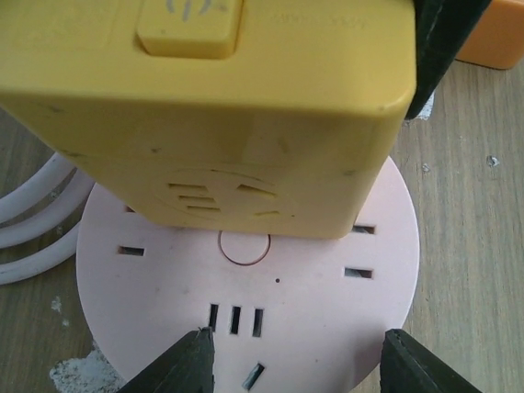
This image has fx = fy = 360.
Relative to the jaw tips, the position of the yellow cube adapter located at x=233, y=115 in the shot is higher.
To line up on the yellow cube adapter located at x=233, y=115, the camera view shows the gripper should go up.
